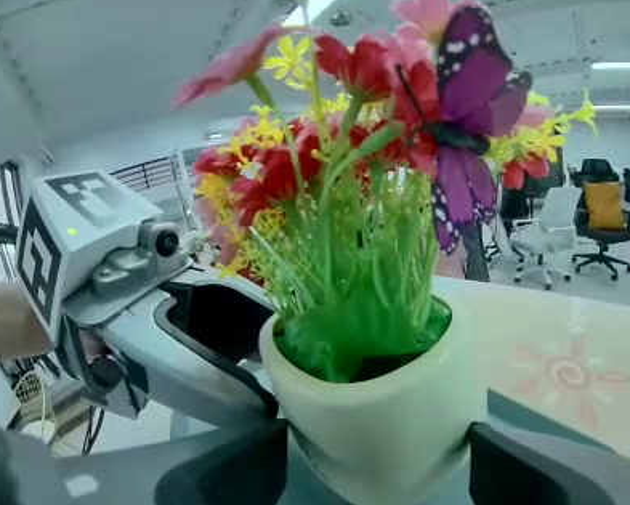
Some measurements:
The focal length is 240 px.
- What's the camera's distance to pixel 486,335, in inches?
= 8.4
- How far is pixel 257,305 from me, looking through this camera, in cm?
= 18.1
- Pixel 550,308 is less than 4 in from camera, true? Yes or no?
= No
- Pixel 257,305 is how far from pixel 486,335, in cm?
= 23.9
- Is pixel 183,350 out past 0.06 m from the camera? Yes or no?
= Yes
